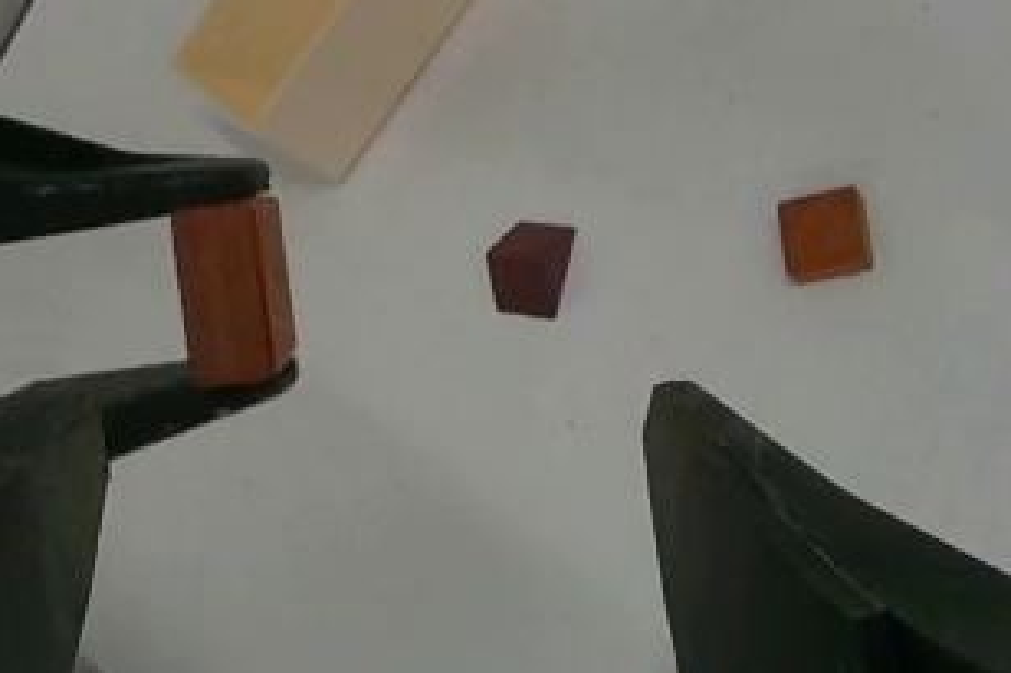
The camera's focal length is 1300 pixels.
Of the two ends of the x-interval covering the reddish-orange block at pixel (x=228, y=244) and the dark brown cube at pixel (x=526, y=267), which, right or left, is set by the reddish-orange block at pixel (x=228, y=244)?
left

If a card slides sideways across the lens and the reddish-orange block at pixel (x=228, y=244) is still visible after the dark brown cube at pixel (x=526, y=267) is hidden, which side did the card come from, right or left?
right

